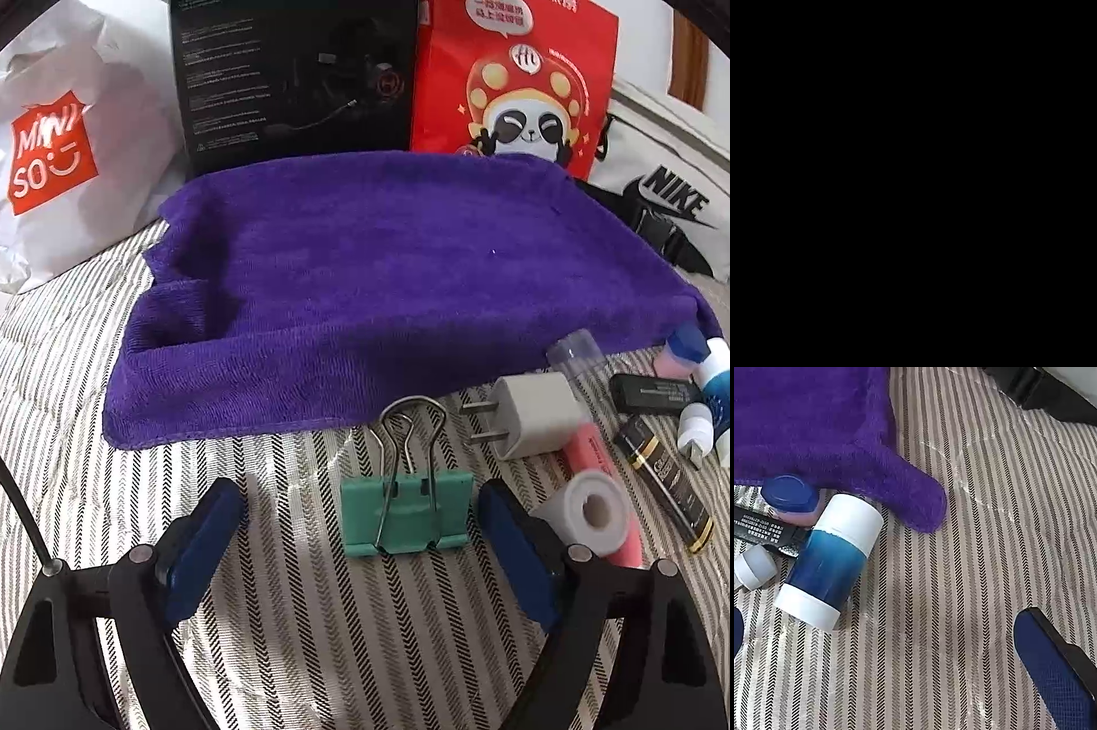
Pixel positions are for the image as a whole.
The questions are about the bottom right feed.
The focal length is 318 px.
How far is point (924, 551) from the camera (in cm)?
20.2
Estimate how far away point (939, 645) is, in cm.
17.6
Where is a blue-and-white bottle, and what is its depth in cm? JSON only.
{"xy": [832, 559], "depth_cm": 16.7}
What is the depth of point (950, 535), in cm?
20.8
